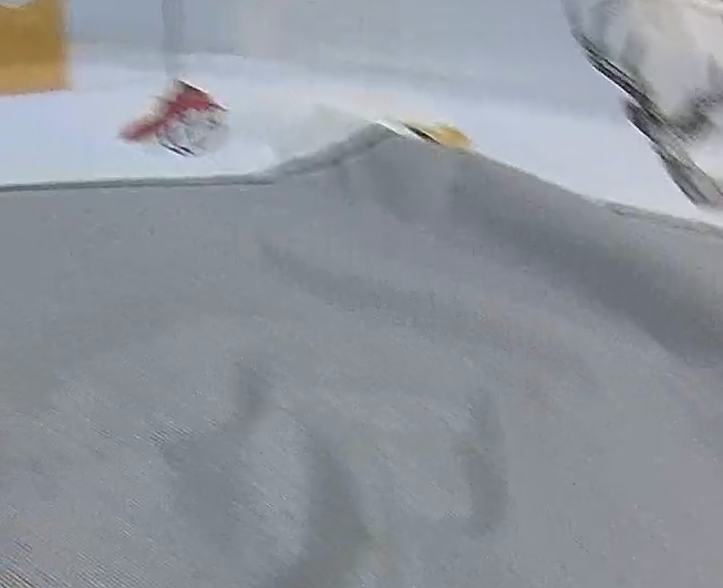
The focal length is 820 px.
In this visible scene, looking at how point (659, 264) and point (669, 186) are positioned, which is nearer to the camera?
point (659, 264)

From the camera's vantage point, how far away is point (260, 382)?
0.898 ft

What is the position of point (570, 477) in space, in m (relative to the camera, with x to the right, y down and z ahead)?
(0.070, 0.057, 0.262)

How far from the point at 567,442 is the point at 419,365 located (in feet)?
0.20

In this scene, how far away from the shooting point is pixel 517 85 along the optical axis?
0.55 m

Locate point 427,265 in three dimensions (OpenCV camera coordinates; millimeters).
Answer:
(29, -13, 360)

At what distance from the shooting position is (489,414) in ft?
0.93

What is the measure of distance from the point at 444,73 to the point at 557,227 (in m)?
0.20

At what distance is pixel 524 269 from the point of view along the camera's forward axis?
369mm

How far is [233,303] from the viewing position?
0.31 m

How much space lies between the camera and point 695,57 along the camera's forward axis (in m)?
0.57

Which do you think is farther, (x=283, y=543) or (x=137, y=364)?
(x=137, y=364)

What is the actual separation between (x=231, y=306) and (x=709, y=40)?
462 mm

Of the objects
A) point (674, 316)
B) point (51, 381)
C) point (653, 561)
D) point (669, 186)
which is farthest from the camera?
point (669, 186)

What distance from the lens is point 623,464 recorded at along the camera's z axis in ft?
0.90

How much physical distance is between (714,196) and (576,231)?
0.24 metres

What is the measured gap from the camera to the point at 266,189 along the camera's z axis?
0.40 m

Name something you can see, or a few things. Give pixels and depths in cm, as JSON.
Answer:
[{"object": "gray cloth", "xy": [388, 432], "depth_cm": 26.4}]
